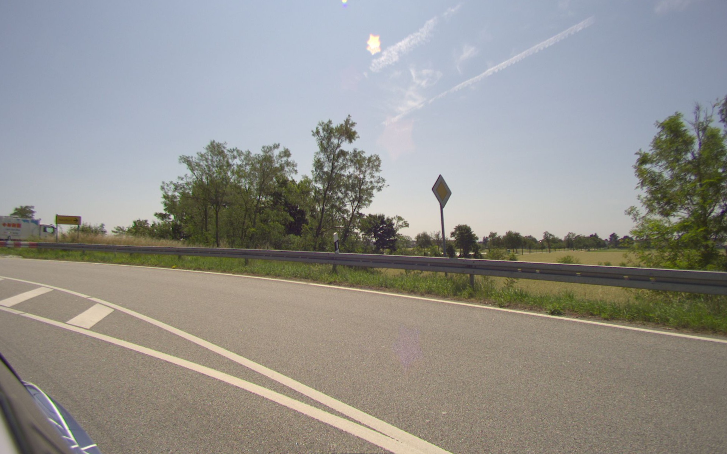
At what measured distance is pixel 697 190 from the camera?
1098cm

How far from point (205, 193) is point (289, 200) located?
7867 millimetres

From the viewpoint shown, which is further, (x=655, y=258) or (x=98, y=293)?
(x=655, y=258)

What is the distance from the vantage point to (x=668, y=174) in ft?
39.8

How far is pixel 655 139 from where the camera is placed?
545 inches

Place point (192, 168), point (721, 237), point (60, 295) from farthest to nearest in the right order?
point (192, 168), point (721, 237), point (60, 295)

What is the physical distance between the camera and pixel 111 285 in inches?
400

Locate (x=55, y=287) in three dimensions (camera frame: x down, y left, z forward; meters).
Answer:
(1.62, 8.14, 10.18)

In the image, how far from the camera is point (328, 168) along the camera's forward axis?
20122mm

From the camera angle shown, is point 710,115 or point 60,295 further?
point 710,115

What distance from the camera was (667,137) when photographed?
42.2 feet

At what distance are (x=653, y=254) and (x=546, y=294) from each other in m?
8.62

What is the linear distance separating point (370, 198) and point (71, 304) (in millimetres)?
15163

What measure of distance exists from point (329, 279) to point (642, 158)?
11.5 meters

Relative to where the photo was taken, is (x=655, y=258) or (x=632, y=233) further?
(x=632, y=233)

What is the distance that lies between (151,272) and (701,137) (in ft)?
62.1

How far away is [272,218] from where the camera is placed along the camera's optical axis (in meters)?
19.8

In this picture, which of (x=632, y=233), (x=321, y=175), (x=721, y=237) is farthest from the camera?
(x=321, y=175)

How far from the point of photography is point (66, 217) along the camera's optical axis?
22356 mm

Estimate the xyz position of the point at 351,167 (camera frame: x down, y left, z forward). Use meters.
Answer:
(-3.08, 0.34, 20.67)

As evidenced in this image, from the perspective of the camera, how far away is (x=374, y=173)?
17.3 metres

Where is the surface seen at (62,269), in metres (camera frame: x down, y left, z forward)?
(1.67, 11.67, 14.92)

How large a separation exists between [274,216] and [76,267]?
8765mm
